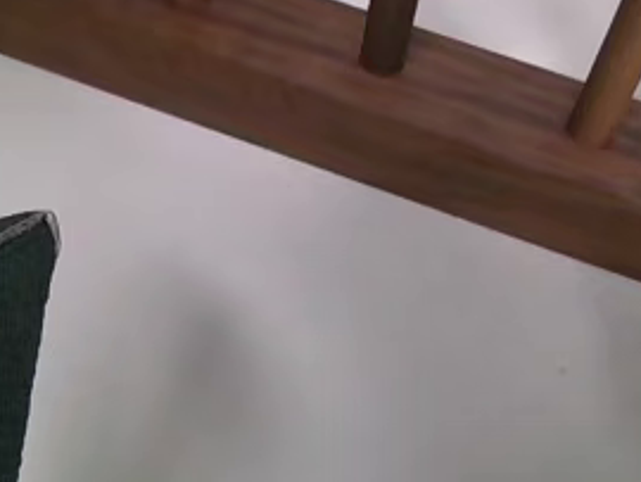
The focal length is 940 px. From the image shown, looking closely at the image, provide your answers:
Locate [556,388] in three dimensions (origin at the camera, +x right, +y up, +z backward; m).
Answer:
(0.037, -0.023, -0.148)

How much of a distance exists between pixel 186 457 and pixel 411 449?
0.03m

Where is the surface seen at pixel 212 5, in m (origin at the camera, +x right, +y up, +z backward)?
(-0.020, 0.043, -0.168)

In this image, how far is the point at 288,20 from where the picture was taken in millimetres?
168

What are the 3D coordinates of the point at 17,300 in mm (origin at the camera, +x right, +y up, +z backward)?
(-29, -6, -90)

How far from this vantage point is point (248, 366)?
145 millimetres

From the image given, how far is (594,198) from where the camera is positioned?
154mm

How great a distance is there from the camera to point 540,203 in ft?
0.52

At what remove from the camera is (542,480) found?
0.454 feet

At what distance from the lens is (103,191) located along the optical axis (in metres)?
0.16

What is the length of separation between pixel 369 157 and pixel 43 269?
7.9 centimetres

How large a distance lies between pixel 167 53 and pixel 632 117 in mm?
82

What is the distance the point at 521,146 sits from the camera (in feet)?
0.51

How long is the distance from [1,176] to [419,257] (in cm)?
7.4

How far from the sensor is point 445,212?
0.17m

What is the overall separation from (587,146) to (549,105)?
0.01 metres

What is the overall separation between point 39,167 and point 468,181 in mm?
75

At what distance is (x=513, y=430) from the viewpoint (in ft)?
0.47
